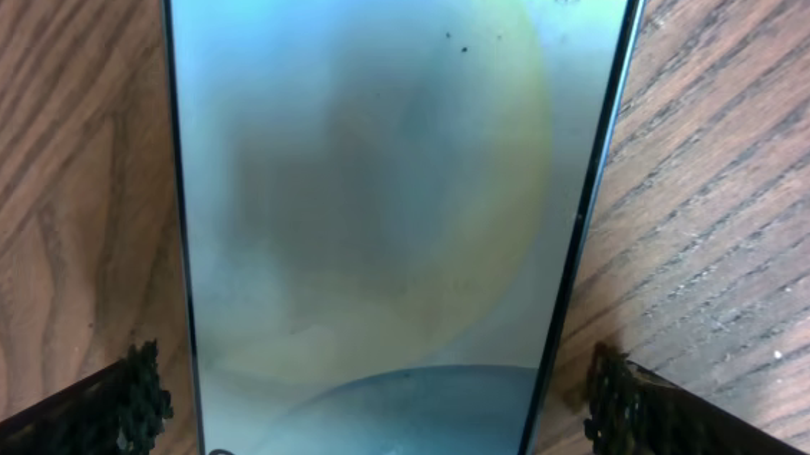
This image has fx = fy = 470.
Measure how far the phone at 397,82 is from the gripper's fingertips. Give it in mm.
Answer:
59
